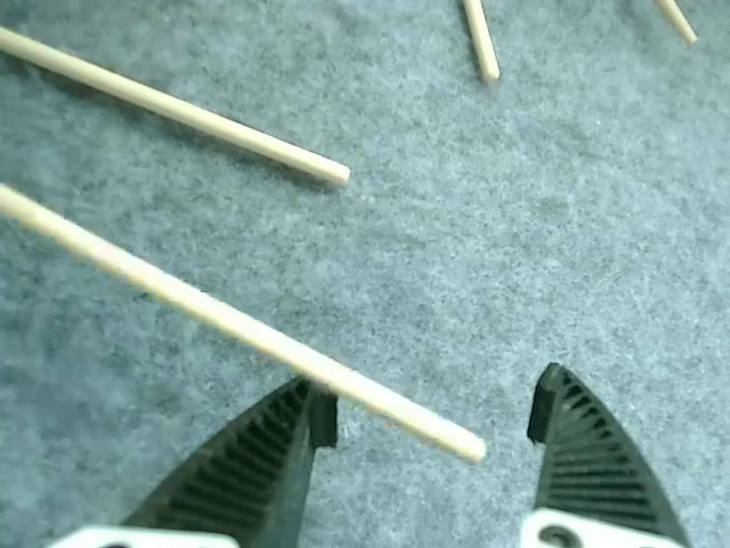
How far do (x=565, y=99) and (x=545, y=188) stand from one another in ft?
0.136

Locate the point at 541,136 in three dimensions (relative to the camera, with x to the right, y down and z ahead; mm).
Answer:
(63, -54, 203)

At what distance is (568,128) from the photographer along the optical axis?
207 mm

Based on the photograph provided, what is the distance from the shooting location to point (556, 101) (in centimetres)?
20.9

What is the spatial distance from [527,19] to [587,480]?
7.44 inches

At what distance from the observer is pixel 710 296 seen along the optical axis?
210 millimetres

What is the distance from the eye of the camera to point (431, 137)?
0.618ft

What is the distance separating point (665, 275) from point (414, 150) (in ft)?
0.369

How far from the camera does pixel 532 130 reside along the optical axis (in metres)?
0.202

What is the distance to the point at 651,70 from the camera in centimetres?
22.7

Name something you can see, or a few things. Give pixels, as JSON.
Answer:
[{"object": "loose chopstick", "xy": [229, 321]}]

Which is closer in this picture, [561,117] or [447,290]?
[447,290]

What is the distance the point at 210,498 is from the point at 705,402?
0.192 m

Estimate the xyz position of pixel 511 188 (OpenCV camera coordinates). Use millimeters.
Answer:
(49, -32, 192)

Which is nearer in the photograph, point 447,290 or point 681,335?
point 447,290

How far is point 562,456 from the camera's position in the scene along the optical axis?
0.095 meters

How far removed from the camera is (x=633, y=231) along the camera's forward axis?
0.205 metres
